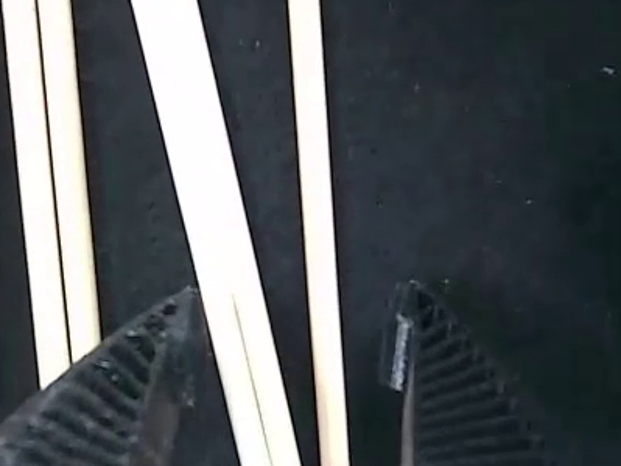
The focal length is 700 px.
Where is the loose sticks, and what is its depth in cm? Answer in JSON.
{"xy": [196, 201], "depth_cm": 14.2}
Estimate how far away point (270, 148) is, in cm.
14.1
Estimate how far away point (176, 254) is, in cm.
14.3
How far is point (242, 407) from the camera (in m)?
0.146
